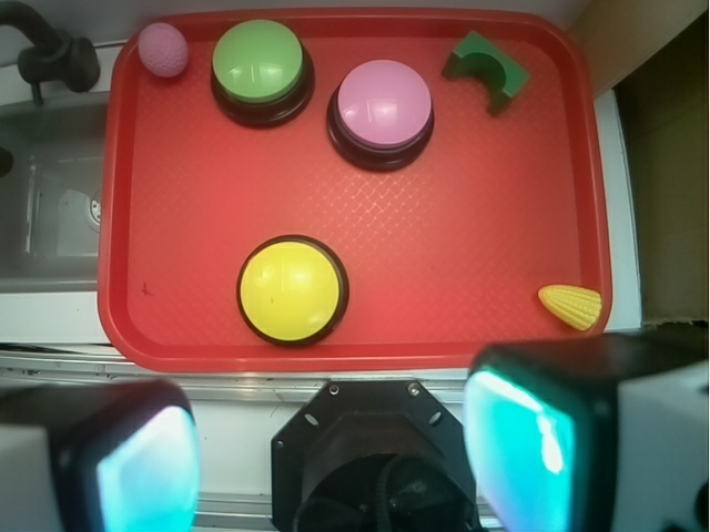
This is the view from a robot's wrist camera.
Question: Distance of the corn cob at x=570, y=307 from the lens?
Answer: The corn cob at x=570, y=307 lies at roughly 27.9 cm from the camera.

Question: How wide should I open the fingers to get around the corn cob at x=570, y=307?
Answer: A gripper closing on the corn cob at x=570, y=307 needs an opening of about 3.0 cm.

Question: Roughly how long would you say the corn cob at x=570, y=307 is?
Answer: The maximum extent of the corn cob at x=570, y=307 is roughly 4.9 cm.

